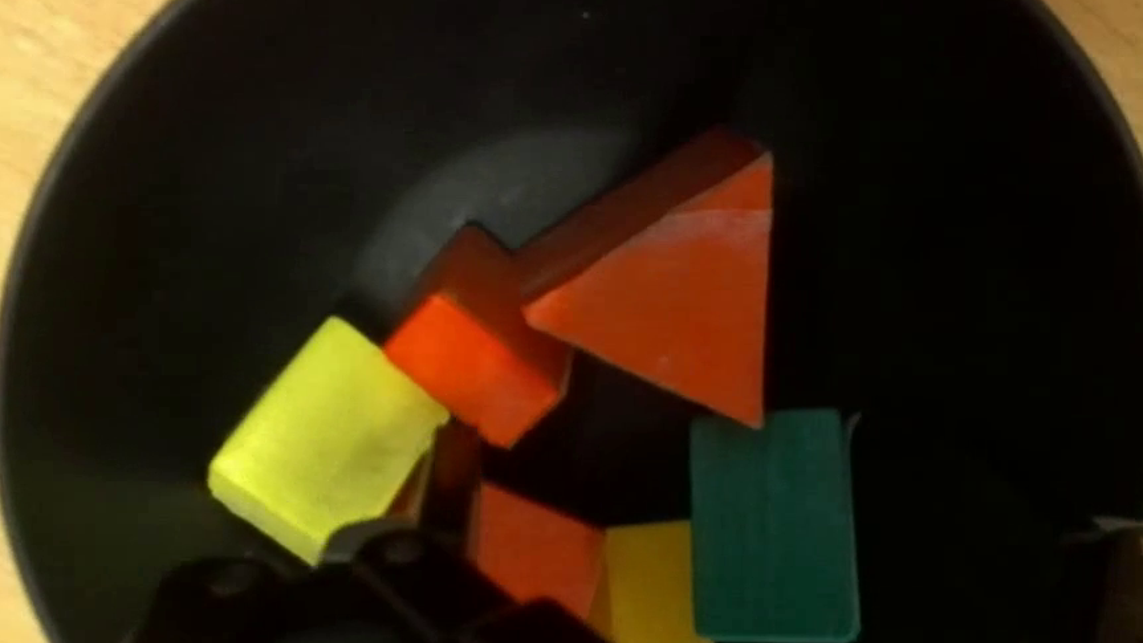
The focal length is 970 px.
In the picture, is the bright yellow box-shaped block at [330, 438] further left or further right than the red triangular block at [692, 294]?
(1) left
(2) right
1
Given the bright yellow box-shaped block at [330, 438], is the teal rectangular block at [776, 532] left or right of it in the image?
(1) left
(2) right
2
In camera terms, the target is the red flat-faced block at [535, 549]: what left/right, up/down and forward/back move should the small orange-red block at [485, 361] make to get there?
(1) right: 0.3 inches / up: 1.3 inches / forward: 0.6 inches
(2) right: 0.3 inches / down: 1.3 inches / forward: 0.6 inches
2
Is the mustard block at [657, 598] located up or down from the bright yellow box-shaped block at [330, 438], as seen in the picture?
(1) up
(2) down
2
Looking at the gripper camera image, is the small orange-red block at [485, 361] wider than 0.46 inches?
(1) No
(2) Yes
2
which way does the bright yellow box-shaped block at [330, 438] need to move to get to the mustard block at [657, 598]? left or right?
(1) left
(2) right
2
